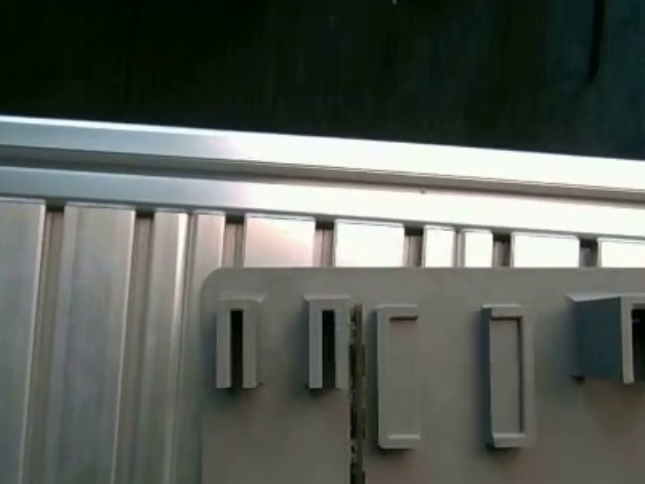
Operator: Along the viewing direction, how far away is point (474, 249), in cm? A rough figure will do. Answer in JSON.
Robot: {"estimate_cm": 28}
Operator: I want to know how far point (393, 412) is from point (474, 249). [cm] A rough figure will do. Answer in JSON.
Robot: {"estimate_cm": 8}
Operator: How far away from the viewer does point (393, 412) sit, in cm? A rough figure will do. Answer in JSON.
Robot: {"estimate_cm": 25}
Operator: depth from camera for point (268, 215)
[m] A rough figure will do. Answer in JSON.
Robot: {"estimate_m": 0.28}
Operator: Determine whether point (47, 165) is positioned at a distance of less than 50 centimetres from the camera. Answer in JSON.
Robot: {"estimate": true}
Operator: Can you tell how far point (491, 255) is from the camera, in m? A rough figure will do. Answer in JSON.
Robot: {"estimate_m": 0.28}
